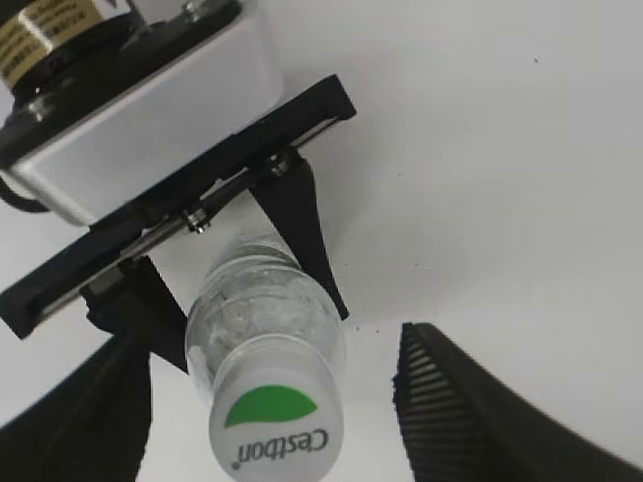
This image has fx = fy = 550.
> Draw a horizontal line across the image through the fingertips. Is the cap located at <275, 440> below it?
Yes.
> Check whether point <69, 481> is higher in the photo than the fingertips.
No.
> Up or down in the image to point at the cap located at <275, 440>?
Go down.
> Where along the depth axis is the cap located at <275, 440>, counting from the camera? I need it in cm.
13.1cm from the camera.
